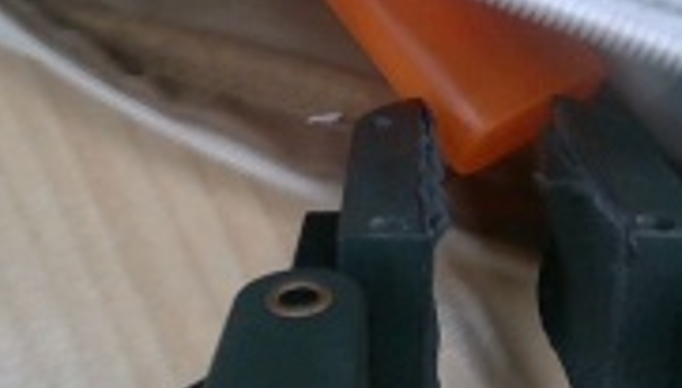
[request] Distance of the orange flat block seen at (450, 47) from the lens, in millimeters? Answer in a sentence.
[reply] The estimated depth of the orange flat block seen at (450, 47) from the camera is 98 millimeters.
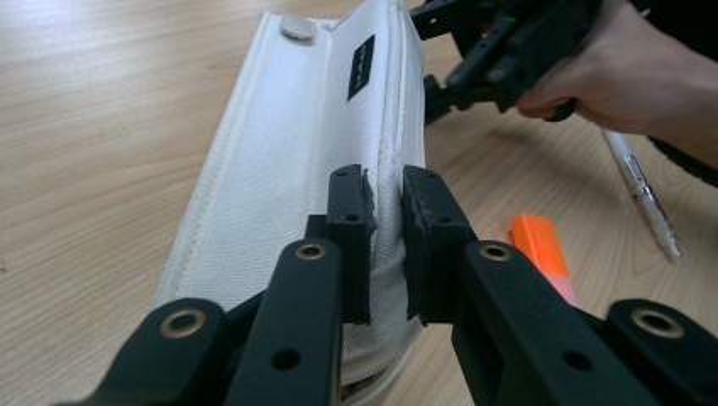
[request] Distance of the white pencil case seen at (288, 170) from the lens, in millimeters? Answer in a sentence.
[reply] The estimated depth of the white pencil case seen at (288, 170) from the camera is 184 millimeters.
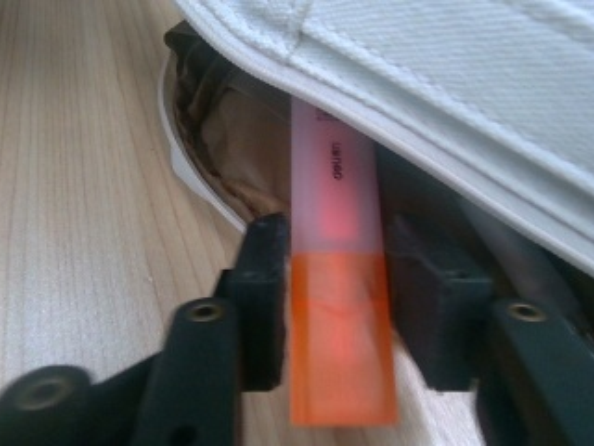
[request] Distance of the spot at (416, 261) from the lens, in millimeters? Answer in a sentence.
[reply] The estimated depth of the spot at (416, 261) from the camera is 77 millimeters.
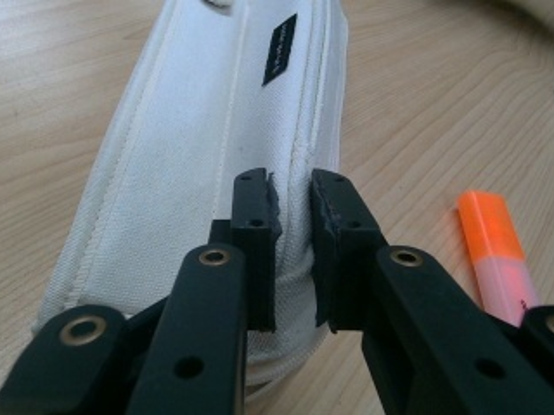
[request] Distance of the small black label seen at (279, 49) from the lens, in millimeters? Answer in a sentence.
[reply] The estimated depth of the small black label seen at (279, 49) from the camera is 171 millimeters.
